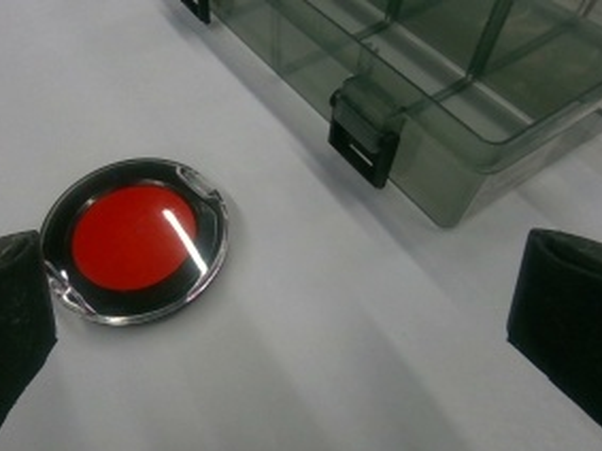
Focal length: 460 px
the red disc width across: 4 cm.
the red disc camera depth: 15 cm.
